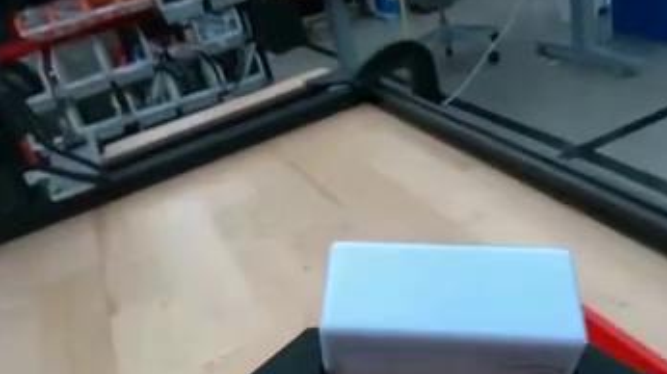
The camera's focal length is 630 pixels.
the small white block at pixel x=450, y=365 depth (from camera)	0.080 metres
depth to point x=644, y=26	3.022 metres
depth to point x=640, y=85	2.592 metres
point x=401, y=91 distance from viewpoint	0.638 metres
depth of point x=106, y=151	0.755 metres
